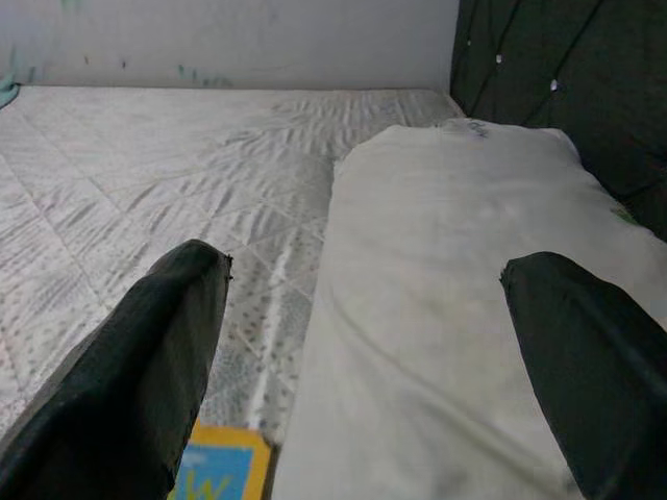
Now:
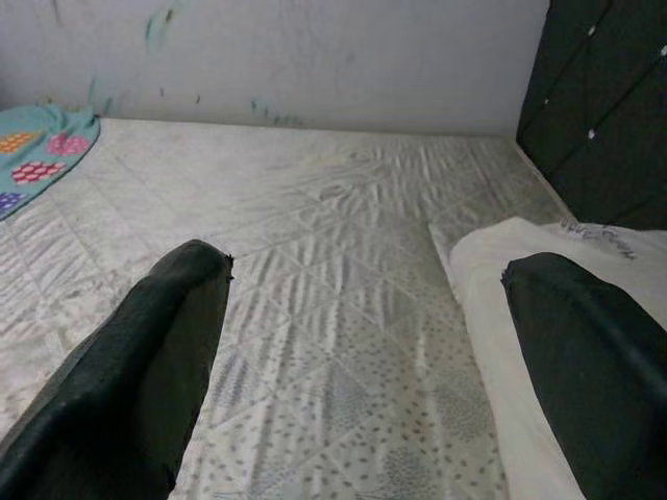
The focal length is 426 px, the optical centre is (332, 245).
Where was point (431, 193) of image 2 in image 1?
[345, 134]
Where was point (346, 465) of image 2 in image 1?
hidden
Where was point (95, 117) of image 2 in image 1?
[15, 84]
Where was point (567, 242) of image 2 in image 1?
[428, 133]
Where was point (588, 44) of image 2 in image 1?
out of view
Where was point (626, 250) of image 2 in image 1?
[482, 133]
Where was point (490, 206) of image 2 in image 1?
hidden
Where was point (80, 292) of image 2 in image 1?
out of view
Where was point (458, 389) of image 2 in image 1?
[309, 293]
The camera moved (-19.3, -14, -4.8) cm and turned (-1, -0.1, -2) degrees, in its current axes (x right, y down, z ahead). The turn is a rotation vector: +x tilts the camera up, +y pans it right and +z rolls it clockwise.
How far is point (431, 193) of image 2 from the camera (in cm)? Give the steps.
Match in image 1: (345, 134)
Lens distortion: small
Without the rotation = (345, 134) rotated by (1, 0.1, 2) degrees = (350, 127)
Parallax in x = 350 - 431 = -81 px
Pixels from centre = 350 - 332 = 18 px
Depth = (focal length * move right - pixels from centre * move ahead) / parallax = (426 * (-19.3) - 18 * (-4.8)) / (-81) = (-8221.8 - (-86.4)) / (-81) = -8135.4 / (-81) = 100.4 cm
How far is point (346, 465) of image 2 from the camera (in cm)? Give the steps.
Match in image 1: hidden, so can't triangulate
Depth ~ 46.7 cm
